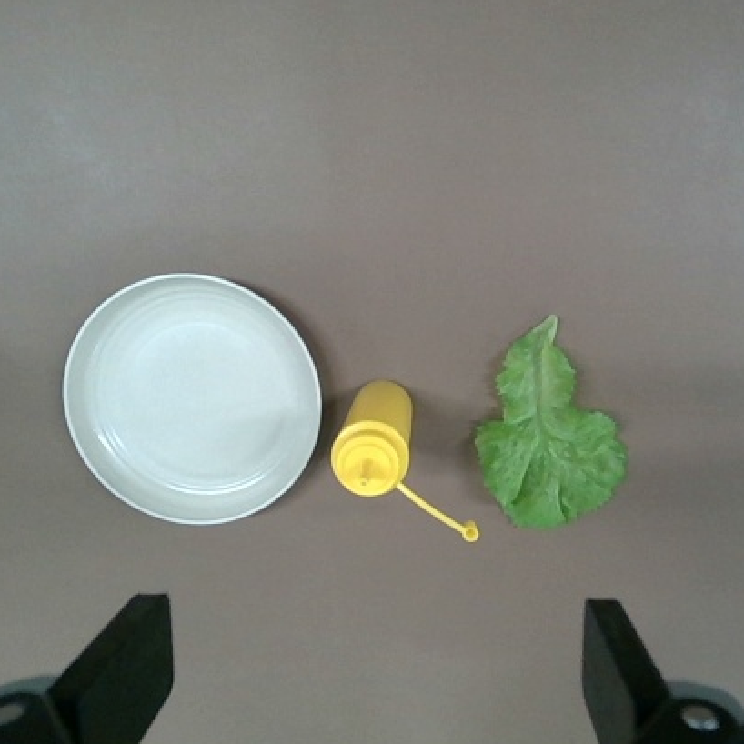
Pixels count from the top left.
Trimming the picture from its right side, which would disappear sooner: the yellow squeeze bottle near [372, 448] or the green lettuce leaf near [553, 457]?
the green lettuce leaf
If the green lettuce leaf near [553, 457] and the yellow squeeze bottle near [372, 448] exchange spots in this image, where does the green lettuce leaf near [553, 457] sit relative to the yellow squeeze bottle near [372, 448], left or right?
left
